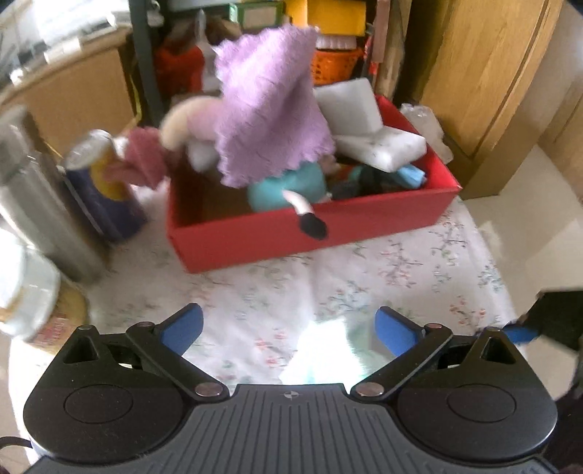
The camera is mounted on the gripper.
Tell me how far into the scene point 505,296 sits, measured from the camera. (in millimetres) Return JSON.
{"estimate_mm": 253}
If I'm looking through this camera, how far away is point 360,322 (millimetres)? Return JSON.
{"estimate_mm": 231}
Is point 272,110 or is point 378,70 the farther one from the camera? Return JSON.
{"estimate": "point 378,70"}
